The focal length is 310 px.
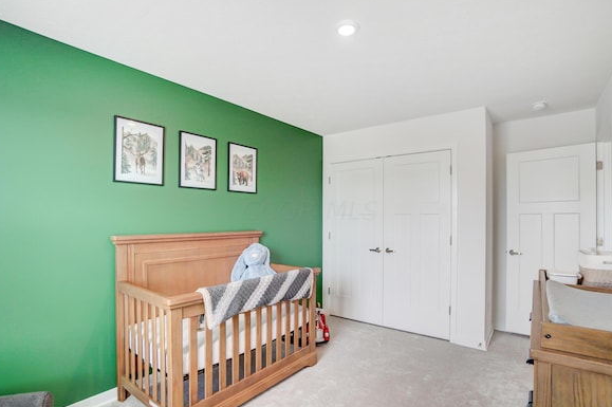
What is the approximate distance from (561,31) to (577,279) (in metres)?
1.33

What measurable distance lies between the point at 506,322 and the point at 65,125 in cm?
418

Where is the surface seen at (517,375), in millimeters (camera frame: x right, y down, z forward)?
(1613, 1315, 2351)

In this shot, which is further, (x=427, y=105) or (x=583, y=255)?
(x=427, y=105)

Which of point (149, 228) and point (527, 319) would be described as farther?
point (527, 319)

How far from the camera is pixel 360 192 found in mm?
3697

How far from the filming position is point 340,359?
2639mm

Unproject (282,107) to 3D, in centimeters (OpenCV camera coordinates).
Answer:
(-22, -91, 299)

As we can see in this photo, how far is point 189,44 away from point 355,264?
110 inches

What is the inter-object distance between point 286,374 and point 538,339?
184 cm

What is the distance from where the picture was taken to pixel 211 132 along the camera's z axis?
2718mm

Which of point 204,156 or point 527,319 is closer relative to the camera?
point 204,156

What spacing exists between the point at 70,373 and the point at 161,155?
4.92 feet

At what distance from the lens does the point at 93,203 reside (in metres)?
2.01

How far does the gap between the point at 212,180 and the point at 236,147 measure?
15.8 inches

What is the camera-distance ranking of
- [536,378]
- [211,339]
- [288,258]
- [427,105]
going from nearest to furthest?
[536,378] → [211,339] → [427,105] → [288,258]

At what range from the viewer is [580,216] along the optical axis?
2.86 metres

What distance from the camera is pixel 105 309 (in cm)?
206

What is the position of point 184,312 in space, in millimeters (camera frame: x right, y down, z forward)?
(-648, 582, 1672)

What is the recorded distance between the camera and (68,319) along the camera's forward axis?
1.91m

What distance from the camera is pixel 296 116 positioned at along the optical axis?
129 inches

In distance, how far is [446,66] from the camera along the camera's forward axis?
2.13 metres

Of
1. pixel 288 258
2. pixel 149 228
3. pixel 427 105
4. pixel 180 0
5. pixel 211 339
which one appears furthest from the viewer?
pixel 288 258
